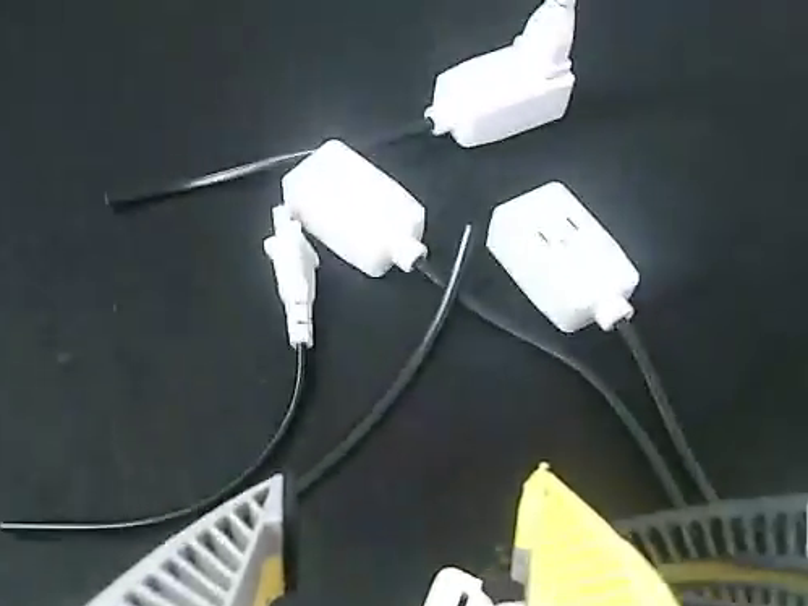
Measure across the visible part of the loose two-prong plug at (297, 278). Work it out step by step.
Real size ≈ 5.1 cm
Opposite edges: (278, 205), (314, 338)
Apparent size = √((314 − 278)² + (338 − 205)²) = 138 px
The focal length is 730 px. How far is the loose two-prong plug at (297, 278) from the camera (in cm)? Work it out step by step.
Distance = focal length × real size / apparent size = 730 × 5.1 / 138 = 27.0 cm
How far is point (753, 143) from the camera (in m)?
0.287
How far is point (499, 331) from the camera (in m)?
0.255
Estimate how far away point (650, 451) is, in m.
0.229
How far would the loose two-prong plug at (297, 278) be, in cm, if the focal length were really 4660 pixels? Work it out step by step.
Distance = focal length × real size / apparent size = 4660 × 5.1 / 138 = 172.2 cm
